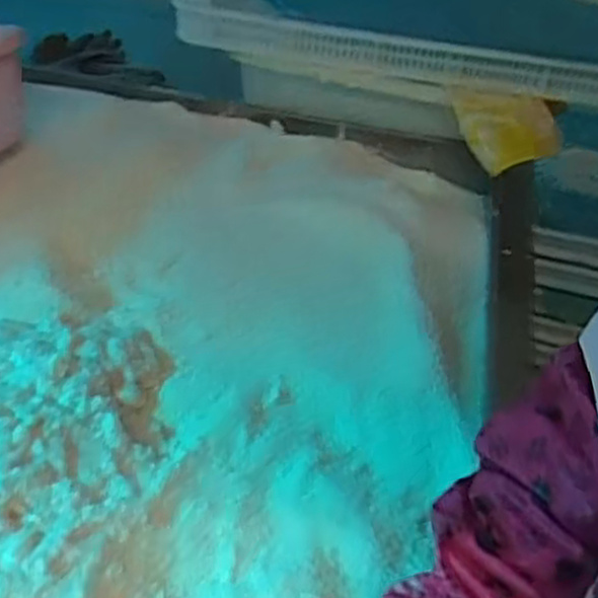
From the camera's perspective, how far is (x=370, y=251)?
30.84 inches

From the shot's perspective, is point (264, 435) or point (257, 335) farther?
point (257, 335)

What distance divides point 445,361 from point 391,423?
0.270 feet

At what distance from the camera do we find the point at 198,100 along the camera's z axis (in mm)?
1018

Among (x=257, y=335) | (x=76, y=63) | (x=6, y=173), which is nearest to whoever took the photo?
(x=257, y=335)

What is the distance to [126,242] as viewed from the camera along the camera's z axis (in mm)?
779

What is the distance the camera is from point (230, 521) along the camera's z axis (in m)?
0.57

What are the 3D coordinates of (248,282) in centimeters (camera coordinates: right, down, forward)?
(-4.5, -1.5, 74.3)

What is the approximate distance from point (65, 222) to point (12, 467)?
0.29 meters

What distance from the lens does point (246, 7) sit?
0.97 m

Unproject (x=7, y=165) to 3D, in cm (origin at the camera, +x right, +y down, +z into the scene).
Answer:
(-28.9, -13.2, 81.2)

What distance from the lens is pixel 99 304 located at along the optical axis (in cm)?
70.3

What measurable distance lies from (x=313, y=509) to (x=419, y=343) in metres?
0.19

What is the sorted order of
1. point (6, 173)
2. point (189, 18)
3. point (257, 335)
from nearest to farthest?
point (257, 335)
point (6, 173)
point (189, 18)

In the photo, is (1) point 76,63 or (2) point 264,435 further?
(1) point 76,63

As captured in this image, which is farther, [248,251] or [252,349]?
[248,251]

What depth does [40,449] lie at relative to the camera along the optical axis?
1.847ft

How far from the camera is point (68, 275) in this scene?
0.73 m

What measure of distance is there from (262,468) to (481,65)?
55.9cm

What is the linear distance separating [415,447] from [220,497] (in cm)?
15.9

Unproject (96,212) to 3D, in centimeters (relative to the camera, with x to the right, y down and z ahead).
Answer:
(-19.8, -8.5, 80.2)

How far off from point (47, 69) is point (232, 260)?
18.14 inches

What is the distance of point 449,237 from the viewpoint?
82.2 cm
